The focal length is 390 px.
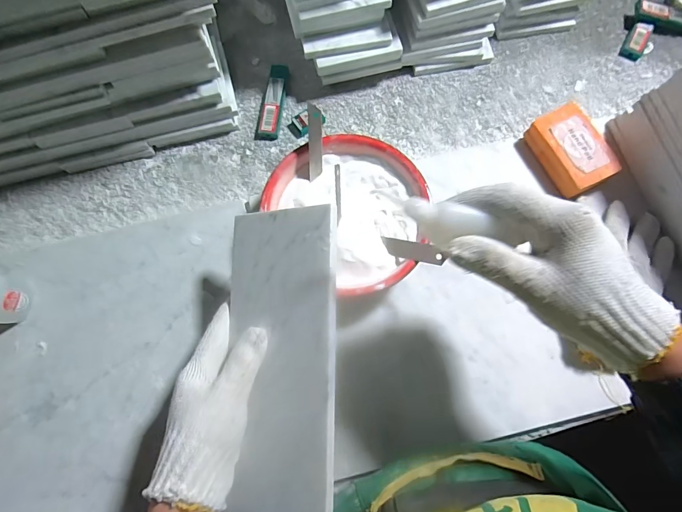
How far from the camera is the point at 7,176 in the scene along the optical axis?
0.44 meters

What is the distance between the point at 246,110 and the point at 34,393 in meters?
0.38

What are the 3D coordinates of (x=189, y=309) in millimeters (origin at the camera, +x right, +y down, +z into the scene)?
(-161, 57, 414)

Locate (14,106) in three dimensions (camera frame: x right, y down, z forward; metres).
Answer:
(-0.313, -0.143, 0.372)

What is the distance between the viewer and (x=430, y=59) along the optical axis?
1.546 feet

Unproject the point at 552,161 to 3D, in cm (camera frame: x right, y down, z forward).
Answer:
(23.5, -10.5, 43.1)

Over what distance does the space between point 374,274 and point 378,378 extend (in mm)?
105

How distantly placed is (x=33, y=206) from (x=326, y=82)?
14.79 inches

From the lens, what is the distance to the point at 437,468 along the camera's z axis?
12.11 inches

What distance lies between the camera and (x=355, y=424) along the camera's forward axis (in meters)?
0.38

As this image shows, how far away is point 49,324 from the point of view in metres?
0.41

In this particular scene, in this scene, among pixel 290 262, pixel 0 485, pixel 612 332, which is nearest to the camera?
pixel 612 332

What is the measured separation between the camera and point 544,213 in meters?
0.23

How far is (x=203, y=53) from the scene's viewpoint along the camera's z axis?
0.38 meters

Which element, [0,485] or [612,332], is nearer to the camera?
[612,332]

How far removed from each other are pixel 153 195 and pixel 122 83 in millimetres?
121

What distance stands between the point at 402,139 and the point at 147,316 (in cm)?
35.0

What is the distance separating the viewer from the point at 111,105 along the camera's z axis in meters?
0.40

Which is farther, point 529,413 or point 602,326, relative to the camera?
point 529,413

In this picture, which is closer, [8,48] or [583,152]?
[8,48]

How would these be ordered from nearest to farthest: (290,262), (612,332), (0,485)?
1. (612,332)
2. (290,262)
3. (0,485)

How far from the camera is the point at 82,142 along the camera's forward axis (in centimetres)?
43.6

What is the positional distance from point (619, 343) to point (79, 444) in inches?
17.98
